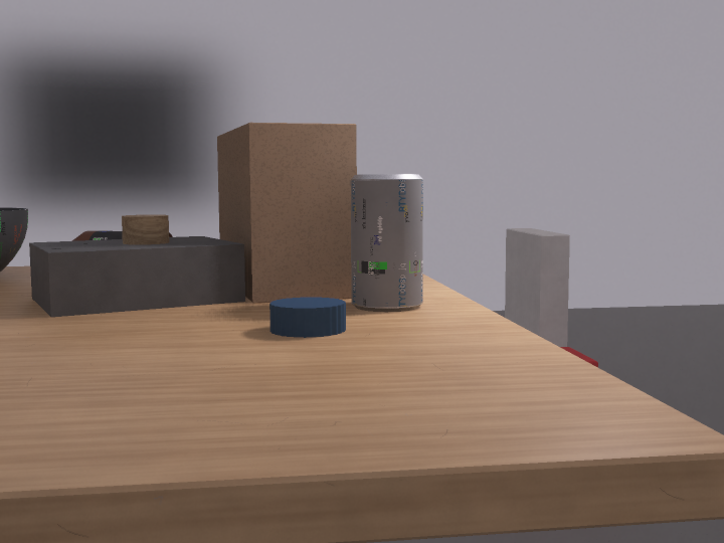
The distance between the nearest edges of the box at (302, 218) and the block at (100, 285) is 0.005 metres.
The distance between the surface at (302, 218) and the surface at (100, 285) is 0.196 metres.
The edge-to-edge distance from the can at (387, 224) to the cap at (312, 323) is 0.071 metres.
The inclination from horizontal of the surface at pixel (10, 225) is 82 degrees.
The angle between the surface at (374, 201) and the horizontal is 90 degrees.
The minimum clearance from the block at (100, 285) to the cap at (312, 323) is 0.139 metres.
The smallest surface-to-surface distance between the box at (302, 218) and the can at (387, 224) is 0.029 metres.
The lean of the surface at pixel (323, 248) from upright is 0 degrees.
